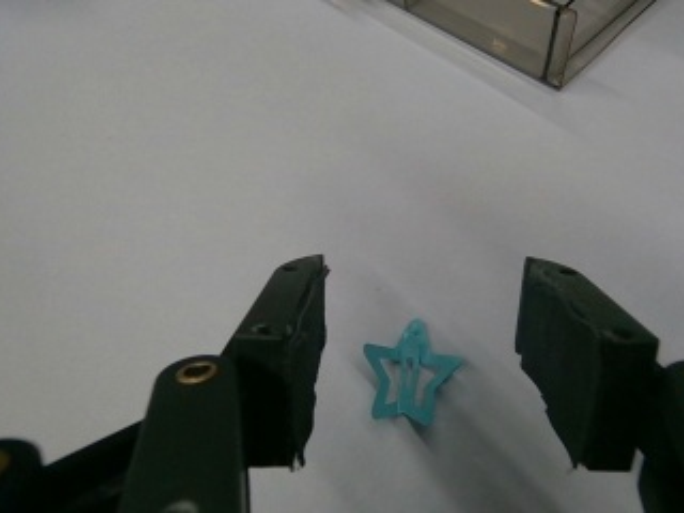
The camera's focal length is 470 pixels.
which is deeper the spot at pixel <520, 22> or the spot at pixel <90, 142> Answer: spot at pixel <90, 142>
For this image, is the spot at pixel <174, 165> less than 0.09 m away from the camera? Answer: no
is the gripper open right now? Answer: yes, its two jaws are spread apart.
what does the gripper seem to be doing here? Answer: probably picking up the hair clip
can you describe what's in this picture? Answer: a teal star-shaped hair clip is lying on a plain white surface, between the two dark jaws of an open gripper. part of a clear, smoky-tinted box or tray shows at the top right.
Find the depth of the small teal star-shaped hair clip at <413, 375>. I need it in meters. Answer: 0.124
Could you estimate how far the spot at pixel <482, 383> is from the camera in meters? Answer: 0.120
